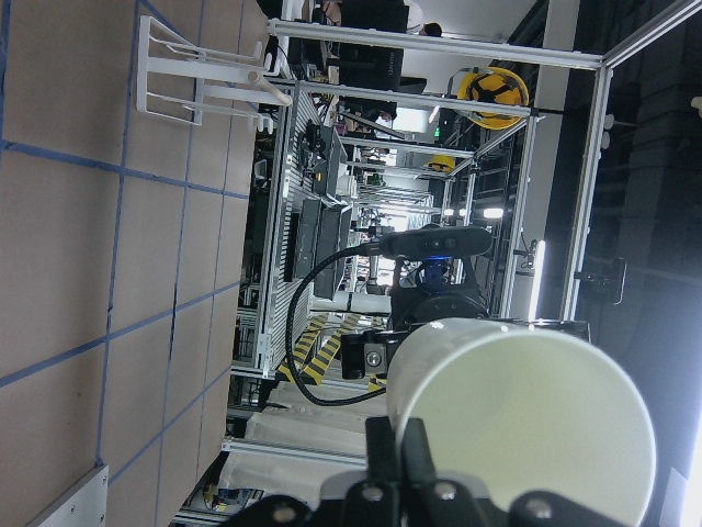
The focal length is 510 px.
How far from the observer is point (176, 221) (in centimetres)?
92.7

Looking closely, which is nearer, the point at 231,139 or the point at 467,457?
the point at 467,457

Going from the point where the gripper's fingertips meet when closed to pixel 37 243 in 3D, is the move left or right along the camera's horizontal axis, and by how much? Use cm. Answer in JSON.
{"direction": "left", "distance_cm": 35.7}

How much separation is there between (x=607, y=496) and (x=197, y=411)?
115.3 centimetres

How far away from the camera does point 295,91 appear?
1.95 metres

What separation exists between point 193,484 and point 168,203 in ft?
2.43

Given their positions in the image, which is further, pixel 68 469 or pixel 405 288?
pixel 68 469

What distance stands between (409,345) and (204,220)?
942mm

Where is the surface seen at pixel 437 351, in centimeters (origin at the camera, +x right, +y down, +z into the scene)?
(2.8, 2.9, 16.9)

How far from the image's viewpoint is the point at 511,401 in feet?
0.66

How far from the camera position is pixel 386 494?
0.11 m

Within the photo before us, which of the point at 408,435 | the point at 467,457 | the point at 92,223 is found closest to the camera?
the point at 408,435

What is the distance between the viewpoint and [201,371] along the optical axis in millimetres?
1192

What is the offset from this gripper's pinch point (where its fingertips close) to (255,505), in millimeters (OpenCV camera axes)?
(-34, -6, -52)

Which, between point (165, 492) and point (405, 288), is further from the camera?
point (165, 492)

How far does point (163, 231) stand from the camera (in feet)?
2.88

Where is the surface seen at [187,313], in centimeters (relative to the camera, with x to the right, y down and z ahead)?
(-34.4, 9.9, 104.9)

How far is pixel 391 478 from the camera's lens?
12.3cm

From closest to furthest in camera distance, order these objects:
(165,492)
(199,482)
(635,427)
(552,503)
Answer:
(552,503) → (635,427) → (165,492) → (199,482)

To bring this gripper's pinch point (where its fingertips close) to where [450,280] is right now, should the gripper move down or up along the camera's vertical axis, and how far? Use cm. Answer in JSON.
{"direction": "up", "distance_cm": 4.6}

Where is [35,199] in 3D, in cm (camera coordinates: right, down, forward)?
(-33.8, -7.0, 53.9)

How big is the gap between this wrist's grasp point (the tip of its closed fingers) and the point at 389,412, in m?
0.01

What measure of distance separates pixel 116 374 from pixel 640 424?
2.519 feet

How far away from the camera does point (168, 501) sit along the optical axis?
3.539 feet

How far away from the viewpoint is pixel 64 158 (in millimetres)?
579

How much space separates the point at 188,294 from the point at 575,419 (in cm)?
95.4

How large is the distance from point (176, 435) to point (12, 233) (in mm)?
684
